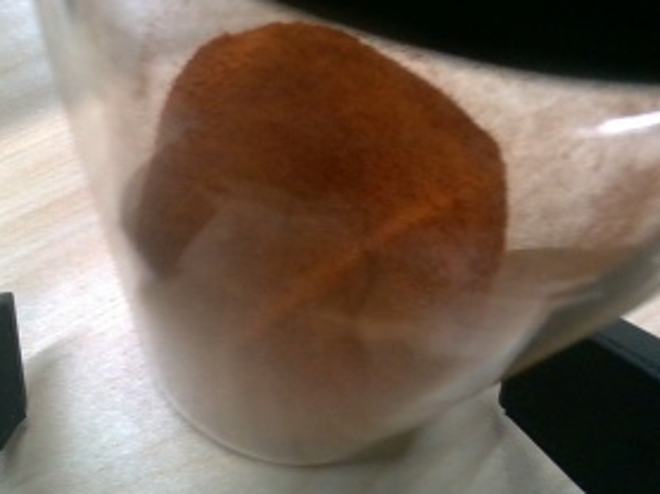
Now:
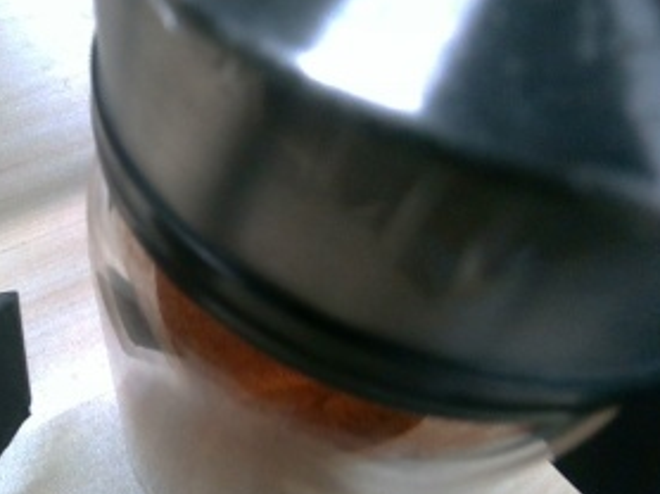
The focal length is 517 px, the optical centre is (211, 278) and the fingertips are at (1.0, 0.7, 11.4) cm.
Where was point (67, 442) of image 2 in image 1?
[80, 358]
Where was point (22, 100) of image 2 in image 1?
[5, 3]
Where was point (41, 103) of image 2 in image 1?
[23, 5]
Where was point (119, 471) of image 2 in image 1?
[139, 385]
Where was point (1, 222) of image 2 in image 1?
out of view
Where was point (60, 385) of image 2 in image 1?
[67, 298]
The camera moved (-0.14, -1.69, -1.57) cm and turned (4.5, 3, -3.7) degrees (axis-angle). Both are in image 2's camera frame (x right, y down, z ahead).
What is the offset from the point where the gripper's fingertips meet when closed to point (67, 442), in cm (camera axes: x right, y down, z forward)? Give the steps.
Match in image 1: (80, 358)
Lens distortion: small
With the camera's turn undone = (80, 358) rotated by (-4.5, -3, 3.7) degrees = (42, 392)
Shift in y = 392 - 442 = -50 px
Pixels from centre = 392 - 278 = 114 px
Depth = (focal length × move down - pixels from centre × move ahead) / shift = (517 × (-1.69) - 114 × (-1.57)) / (-50) = (-873.73 - (-178.98)) / (-50) = -694.75 / (-50) = 13.9 cm
Right of the camera = (x - centre x) × depth / focal length = (67 - 211) × 13.9 / 517 = -3.9 cm
Down from the camera = (y - centre y) × depth / focal length = (442 - 278) × 13.9 / 517 = 4.4 cm
From the fingertips = (right, down, depth) - fingertips = (-3.9, 4.4, 13.9) - (1.0, 0.7, 11.4) = (-4.9, 3.7, 2.5) cm
Would closing now pinch that exact spot? no
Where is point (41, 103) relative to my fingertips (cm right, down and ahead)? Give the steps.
Match in image 1: (23, 5)
Lens distortion: small
With the camera's turn undone = (23, 5) rotated by (-4.5, -3, 3.7) degrees = (16, 38)
Shift in y = 38 - 103 = -65 px
Pixels from centre = 38 - 278 = -240 px
Depth = (focal length × move down - pixels from centre × move ahead) / shift = (517 × (-1.69) - (-240) × (-1.57)) / (-65) = (-873.73 - 376.8) / (-65) = -1250.53 / (-65) = 19.2 cm
Right of the camera = (x - centre x) × depth / focal length = (41 - 211) × 19.2 / 517 = -6.3 cm
Down from the camera = (y - centre y) × depth / focal length = (103 - 278) × 19.2 / 517 = -6.5 cm
From the fingertips = (right, down, depth) - fingertips = (-6.3, -6.5, 19.2) - (1.0, 0.7, 11.4) = (-7.3, -7.2, 7.8) cm
Would closing now pinch that exact spot? no
